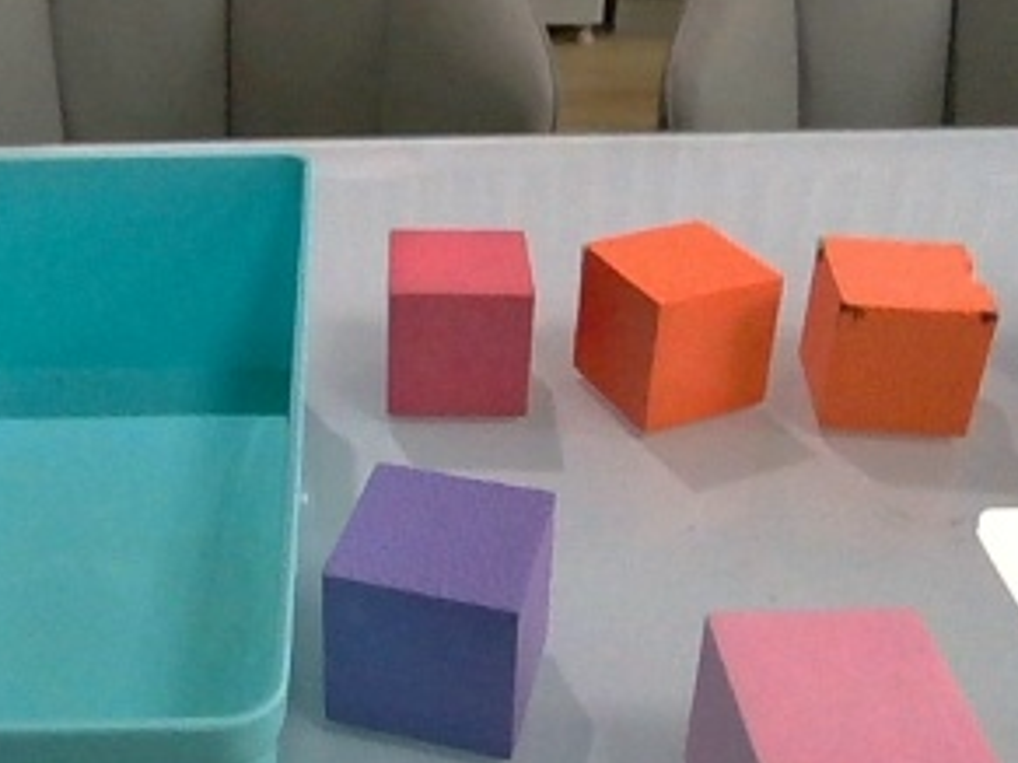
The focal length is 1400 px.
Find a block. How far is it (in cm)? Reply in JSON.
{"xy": [442, 568], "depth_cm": 40.4}
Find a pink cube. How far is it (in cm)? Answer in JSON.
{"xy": [463, 292], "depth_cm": 55.6}
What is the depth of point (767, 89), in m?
1.017
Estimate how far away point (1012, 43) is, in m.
1.063
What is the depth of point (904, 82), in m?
1.069
